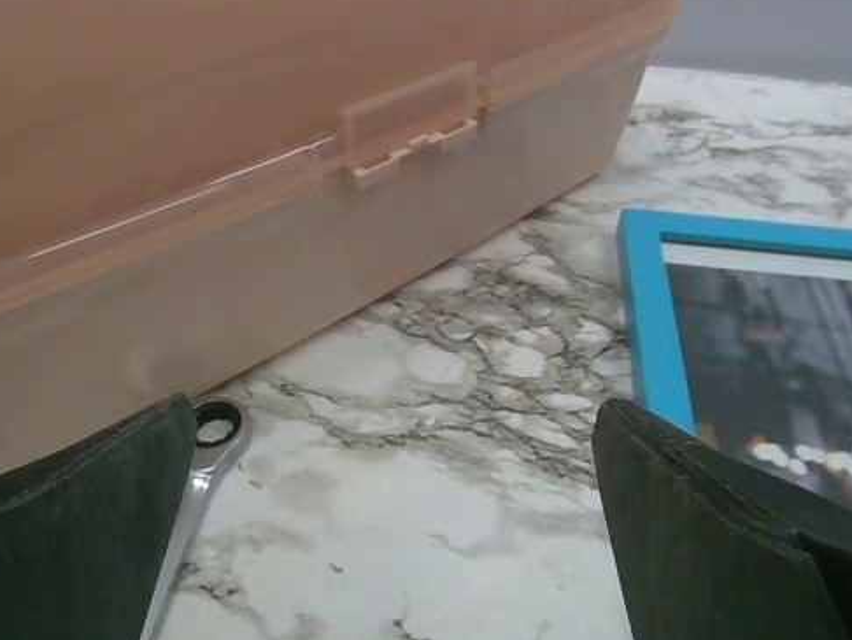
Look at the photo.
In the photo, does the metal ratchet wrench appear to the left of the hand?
yes
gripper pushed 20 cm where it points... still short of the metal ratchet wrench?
no
